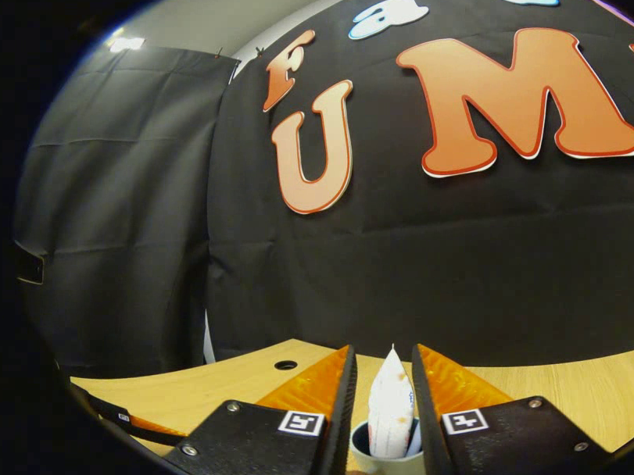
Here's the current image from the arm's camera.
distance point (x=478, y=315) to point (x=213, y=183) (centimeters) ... 82.7
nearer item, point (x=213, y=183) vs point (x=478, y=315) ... point (x=478, y=315)
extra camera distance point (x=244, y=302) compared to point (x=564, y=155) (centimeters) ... 53.3
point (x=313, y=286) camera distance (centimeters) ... 56.4
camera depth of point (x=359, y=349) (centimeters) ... 48.6
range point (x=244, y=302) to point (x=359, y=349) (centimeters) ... 38.9
